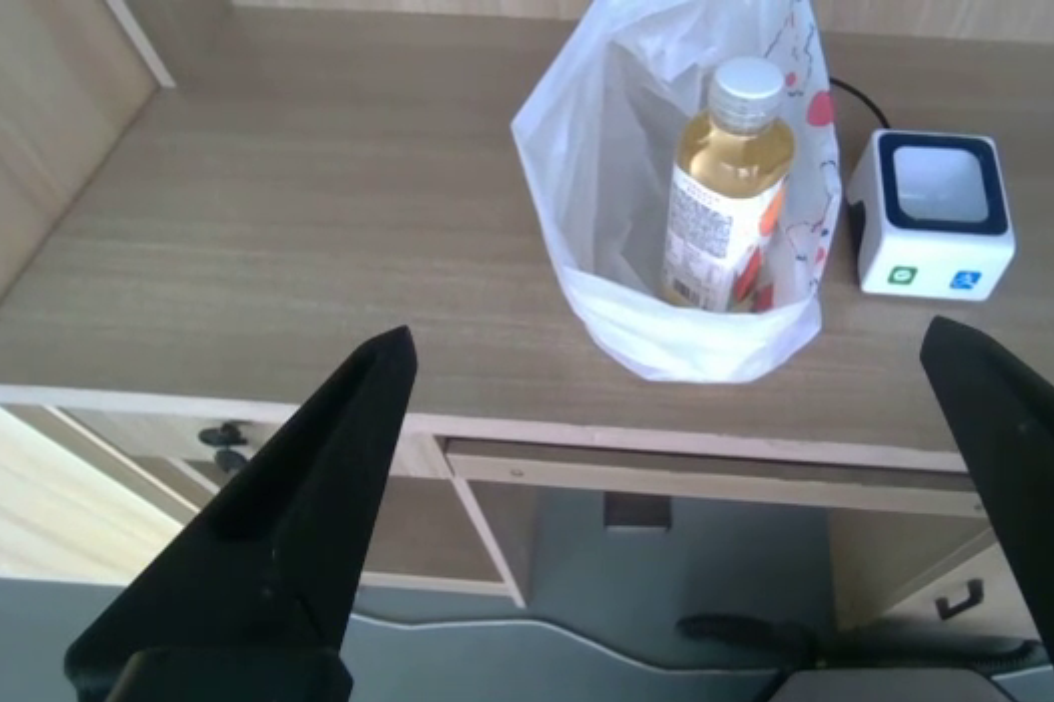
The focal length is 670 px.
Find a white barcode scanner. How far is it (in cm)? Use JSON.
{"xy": [932, 231], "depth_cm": 44.3}
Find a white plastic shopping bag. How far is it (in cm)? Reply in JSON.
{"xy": [612, 107], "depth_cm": 52.5}
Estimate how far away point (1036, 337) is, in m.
0.47
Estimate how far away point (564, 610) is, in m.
1.02
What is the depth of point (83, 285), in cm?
48.6
